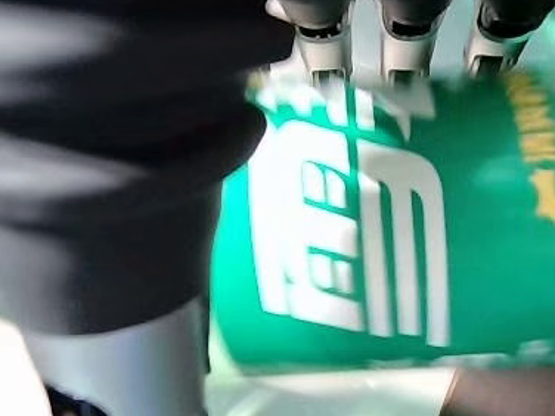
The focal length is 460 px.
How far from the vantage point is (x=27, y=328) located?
2.59 inches

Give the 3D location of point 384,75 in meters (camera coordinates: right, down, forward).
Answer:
(0.025, -0.031, 0.111)

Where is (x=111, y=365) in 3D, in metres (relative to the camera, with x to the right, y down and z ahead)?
(-0.024, 0.023, 0.069)

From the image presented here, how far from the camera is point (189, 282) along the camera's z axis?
0.068 m

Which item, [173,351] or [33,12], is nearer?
[33,12]

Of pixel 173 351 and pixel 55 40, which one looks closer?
pixel 55 40

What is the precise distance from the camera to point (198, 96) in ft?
0.186

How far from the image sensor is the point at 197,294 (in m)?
0.071

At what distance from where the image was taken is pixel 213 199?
0.219 feet

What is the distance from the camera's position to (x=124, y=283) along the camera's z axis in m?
0.062

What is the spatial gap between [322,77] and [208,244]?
0.184ft

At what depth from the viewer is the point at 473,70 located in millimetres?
110

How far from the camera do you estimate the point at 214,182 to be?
0.063 meters

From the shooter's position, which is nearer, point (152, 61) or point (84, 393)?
point (152, 61)

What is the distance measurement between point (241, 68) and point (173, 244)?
2.4cm

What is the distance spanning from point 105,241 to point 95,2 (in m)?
0.026

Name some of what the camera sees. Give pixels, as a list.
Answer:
- green bottle [498,230]
